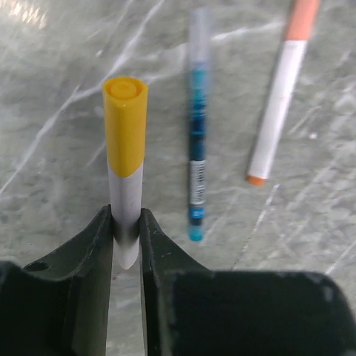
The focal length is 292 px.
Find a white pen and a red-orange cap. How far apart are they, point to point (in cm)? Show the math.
White pen: pixel (275, 118), depth ≈ 18.4 cm
Red-orange cap: pixel (301, 18), depth ≈ 16.7 cm
Offset across the image ≈ 5.5 cm
Depth offset = 18.4 - 16.7 = 1.7 cm
Straight-line distance = √(offset across the image² + depth offset²) = √(5.5² + 1.7²) = 5.8 cm
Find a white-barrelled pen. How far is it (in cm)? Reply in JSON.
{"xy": [124, 194], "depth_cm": 11.4}
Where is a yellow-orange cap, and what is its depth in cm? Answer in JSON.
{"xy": [125, 126], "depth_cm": 8.6}
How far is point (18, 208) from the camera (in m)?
0.16
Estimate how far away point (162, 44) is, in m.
0.15
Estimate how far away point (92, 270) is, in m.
0.08
